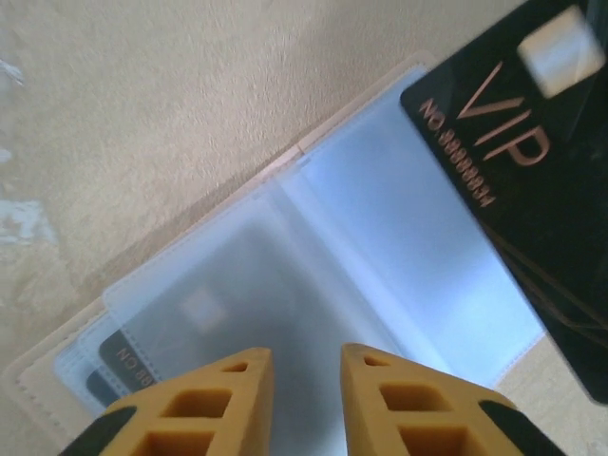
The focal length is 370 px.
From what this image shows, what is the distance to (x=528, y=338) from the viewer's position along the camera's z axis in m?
0.131

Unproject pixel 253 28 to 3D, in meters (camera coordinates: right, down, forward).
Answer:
(-0.015, -0.065, 0.120)

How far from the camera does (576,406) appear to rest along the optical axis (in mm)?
134

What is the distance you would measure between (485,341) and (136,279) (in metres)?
0.115

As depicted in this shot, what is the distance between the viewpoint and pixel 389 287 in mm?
119

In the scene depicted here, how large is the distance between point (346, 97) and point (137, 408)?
0.349 feet

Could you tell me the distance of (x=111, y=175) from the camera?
10.8cm

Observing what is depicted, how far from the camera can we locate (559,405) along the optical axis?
133 mm

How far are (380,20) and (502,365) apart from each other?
128mm

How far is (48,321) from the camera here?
0.334 feet

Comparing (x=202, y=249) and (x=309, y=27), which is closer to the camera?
(x=202, y=249)

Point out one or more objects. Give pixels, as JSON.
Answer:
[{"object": "black card", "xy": [518, 181]}]

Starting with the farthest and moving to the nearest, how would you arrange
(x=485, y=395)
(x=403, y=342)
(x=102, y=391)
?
1. (x=403, y=342)
2. (x=102, y=391)
3. (x=485, y=395)

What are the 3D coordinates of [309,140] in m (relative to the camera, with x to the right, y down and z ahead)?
(0.003, -0.028, 0.121)

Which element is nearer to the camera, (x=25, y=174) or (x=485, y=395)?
(x=485, y=395)

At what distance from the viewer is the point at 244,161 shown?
0.116 meters

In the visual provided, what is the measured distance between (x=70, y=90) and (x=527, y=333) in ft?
0.555

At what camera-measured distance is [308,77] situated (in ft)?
0.403
